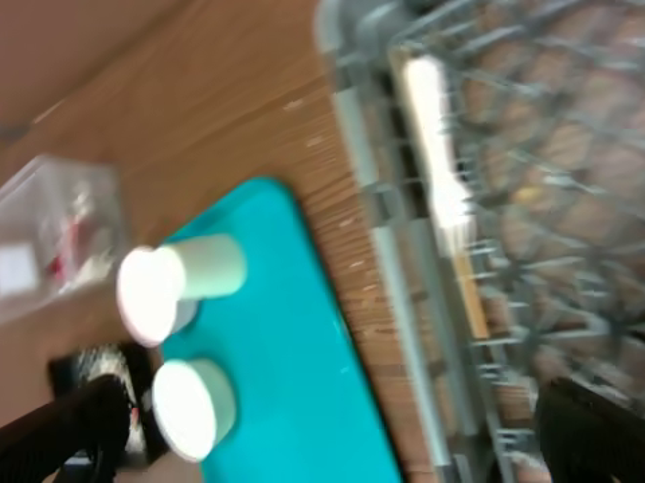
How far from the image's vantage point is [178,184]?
56.6cm

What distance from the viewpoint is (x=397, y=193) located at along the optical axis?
0.304m

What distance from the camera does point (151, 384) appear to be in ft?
2.107

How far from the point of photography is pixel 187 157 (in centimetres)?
55.0

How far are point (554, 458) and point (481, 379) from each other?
0.892ft

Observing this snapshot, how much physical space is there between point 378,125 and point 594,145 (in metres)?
0.147

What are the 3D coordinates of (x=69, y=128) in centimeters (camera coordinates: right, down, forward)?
(-41.6, -18.7, 72.1)

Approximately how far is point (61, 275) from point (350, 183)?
486mm

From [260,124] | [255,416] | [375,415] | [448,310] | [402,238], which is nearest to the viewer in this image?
[402,238]

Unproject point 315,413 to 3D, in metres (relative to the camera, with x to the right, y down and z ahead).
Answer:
(-0.008, 0.184, 0.465)

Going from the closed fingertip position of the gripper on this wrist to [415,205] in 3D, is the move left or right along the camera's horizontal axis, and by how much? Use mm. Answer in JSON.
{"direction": "right", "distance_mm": 67}

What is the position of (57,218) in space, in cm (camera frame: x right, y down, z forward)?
(-35.6, -3.2, 58.9)

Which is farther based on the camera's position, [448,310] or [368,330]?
[368,330]

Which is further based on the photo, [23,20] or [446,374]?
[23,20]

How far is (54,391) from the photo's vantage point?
31.10 inches

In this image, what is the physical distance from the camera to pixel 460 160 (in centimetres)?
32.5

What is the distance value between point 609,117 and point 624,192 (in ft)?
0.167

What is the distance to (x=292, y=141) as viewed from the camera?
44.6 cm

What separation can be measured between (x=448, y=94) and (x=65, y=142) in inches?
26.16

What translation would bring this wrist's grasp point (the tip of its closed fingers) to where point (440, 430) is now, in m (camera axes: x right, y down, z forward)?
(0.073, 0.086, 0.182)

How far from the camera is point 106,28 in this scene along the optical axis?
57.6 cm

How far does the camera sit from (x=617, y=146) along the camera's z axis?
28.2cm

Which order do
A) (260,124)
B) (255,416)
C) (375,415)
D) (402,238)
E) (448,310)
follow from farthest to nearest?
(255,416)
(260,124)
(375,415)
(448,310)
(402,238)

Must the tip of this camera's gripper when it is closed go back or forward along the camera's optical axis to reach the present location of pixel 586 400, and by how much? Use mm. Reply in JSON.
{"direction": "back", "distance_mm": 18}

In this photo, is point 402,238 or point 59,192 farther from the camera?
point 59,192

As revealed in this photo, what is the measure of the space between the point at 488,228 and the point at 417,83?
12.6 cm

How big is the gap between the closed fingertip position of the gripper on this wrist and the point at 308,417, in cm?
40.8
